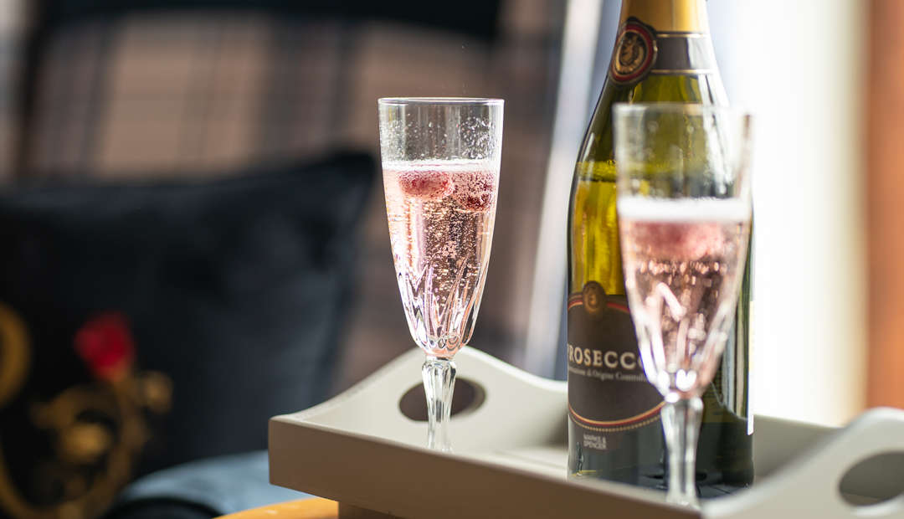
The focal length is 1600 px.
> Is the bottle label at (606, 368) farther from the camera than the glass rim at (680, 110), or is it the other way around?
bottle label
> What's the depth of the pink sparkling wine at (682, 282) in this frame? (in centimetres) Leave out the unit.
68.9
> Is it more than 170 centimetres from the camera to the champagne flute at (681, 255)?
No.
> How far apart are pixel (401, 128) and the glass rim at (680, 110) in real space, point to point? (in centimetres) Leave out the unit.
18.1
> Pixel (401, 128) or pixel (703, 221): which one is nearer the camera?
pixel (703, 221)
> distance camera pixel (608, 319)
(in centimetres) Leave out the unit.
81.8
